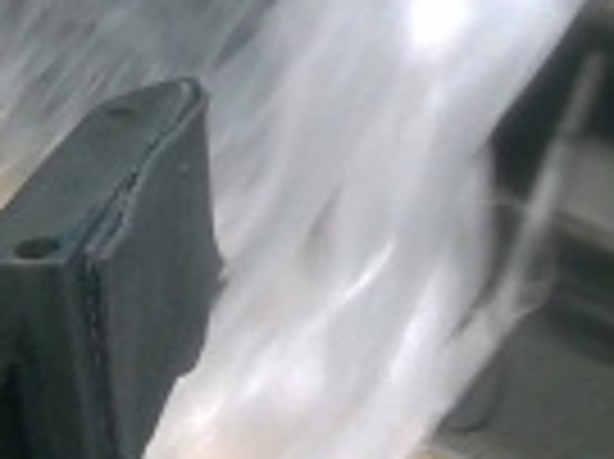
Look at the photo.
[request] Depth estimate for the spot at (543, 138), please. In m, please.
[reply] 1.69 m
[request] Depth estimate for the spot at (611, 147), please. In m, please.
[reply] 1.64 m
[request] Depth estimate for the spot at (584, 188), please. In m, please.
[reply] 1.68 m
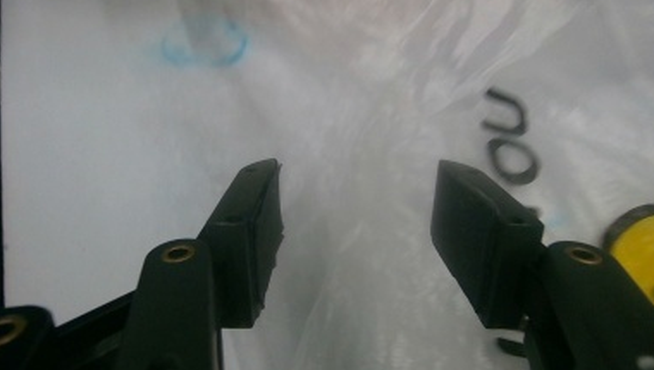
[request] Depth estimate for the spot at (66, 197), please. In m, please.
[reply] 0.16 m
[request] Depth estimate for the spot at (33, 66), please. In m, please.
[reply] 0.20 m
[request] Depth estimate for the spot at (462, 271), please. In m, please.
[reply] 0.09 m
